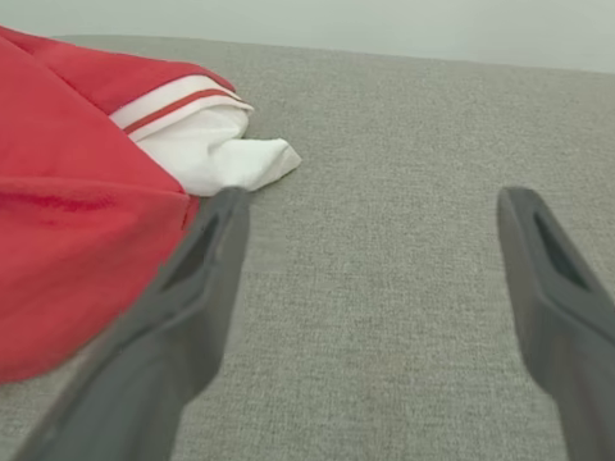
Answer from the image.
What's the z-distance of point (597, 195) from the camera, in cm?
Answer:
~29.7 centimeters.
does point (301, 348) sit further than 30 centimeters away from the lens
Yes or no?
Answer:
No.
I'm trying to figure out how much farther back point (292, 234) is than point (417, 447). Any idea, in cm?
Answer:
~6.7 centimeters.
